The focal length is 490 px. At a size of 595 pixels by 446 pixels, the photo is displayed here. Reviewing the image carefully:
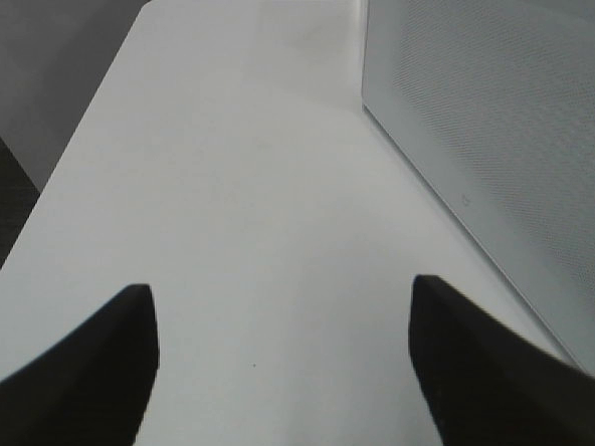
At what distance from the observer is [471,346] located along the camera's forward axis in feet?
0.296

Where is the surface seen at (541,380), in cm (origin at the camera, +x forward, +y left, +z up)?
(7.8, -3.7, -2.4)

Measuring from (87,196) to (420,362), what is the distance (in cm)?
41.1

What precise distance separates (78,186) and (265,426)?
11.18 inches

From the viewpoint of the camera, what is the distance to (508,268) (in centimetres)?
36.8

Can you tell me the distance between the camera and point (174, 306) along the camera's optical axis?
0.386m

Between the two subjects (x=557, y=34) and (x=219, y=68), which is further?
(x=219, y=68)

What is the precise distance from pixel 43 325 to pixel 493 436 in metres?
0.374

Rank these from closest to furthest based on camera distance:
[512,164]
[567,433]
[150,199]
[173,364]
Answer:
[567,433], [512,164], [173,364], [150,199]

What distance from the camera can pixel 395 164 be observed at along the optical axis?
0.465 metres

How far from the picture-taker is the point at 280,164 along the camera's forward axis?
1.553ft

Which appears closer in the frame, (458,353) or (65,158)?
(458,353)

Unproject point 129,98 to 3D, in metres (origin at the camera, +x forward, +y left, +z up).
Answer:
(0.544, 0.187, 0.138)

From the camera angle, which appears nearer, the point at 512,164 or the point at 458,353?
the point at 458,353

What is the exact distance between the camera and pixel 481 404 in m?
0.087

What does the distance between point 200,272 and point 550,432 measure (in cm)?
35.6

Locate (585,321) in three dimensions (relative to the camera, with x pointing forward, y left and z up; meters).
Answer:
(0.305, -0.171, -0.058)

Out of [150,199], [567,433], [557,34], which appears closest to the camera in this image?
[567,433]

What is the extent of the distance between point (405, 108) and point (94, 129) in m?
0.319

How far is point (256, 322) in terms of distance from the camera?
1.233 feet

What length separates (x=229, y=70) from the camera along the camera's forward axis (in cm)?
56.6

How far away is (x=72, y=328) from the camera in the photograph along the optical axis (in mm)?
377

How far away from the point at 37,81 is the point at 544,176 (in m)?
0.929
